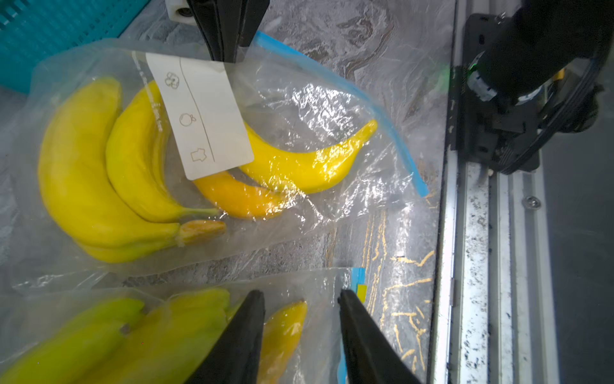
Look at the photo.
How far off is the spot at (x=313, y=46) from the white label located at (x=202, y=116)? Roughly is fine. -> 0.21 m
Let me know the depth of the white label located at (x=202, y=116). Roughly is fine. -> 0.14 m
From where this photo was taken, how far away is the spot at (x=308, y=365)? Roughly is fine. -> 0.18 m
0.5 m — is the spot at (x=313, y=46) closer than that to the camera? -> Yes
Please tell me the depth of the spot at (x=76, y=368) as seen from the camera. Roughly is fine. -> 0.11 m
